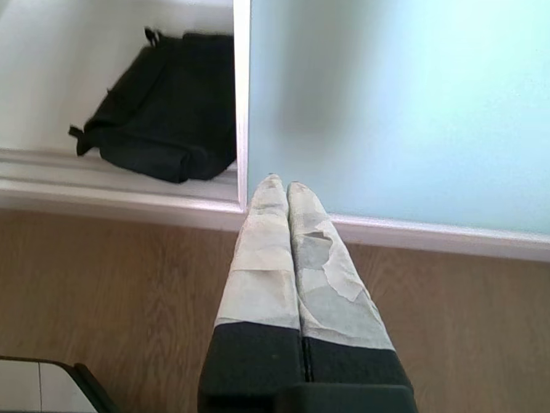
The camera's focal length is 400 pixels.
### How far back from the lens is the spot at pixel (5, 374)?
That's 41.1 centimetres.

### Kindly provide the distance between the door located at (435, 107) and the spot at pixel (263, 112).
It comes to 19.7 centimetres.

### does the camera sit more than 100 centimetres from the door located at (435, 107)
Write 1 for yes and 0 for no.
0

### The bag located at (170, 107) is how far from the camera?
Looks like 68.5 centimetres.

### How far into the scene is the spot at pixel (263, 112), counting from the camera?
Somewhere near 47.8 centimetres.

